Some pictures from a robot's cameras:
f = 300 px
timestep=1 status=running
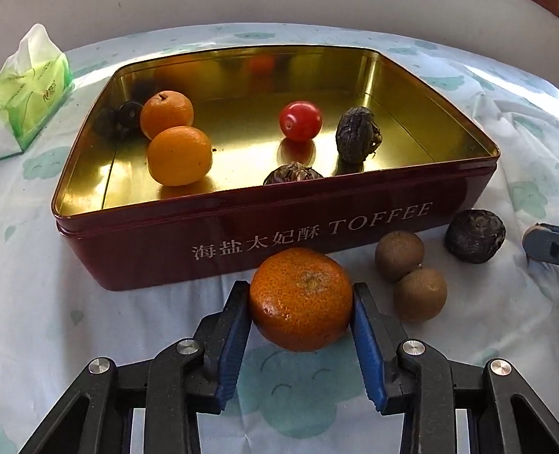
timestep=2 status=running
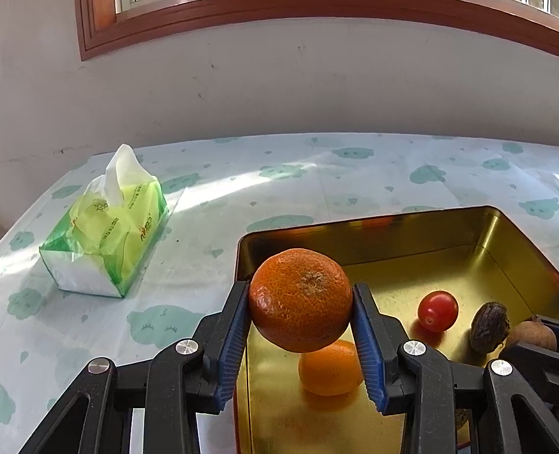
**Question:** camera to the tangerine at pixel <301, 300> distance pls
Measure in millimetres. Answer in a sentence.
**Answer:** The camera sees the tangerine at pixel <301, 300> at a depth of 102 millimetres.

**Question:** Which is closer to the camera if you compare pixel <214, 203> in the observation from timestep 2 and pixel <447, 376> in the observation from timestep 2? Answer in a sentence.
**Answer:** In the depth comparison of pixel <214, 203> in the observation from timestep 2 and pixel <447, 376> in the observation from timestep 2, the closer one is pixel <447, 376> in the observation from timestep 2.

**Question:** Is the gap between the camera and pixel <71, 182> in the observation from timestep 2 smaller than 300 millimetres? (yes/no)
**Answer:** no

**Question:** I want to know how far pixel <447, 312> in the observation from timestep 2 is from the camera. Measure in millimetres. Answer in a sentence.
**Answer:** The camera sees pixel <447, 312> in the observation from timestep 2 at a depth of 181 millimetres.

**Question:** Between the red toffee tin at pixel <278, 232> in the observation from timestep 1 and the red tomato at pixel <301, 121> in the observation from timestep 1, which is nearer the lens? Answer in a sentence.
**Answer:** Weighing the red tomato at pixel <301, 121> in the observation from timestep 1 against the red toffee tin at pixel <278, 232> in the observation from timestep 1 for camera distance, the nearer is the red toffee tin.

